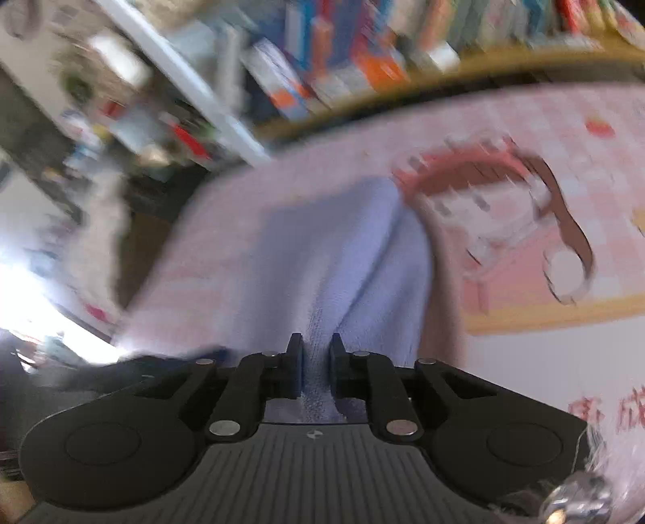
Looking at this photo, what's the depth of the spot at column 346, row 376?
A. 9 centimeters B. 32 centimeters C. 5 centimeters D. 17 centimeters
A. 9 centimeters
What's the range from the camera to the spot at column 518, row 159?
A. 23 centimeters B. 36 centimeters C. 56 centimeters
A. 23 centimeters
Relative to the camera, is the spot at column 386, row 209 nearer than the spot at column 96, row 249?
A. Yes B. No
A. Yes
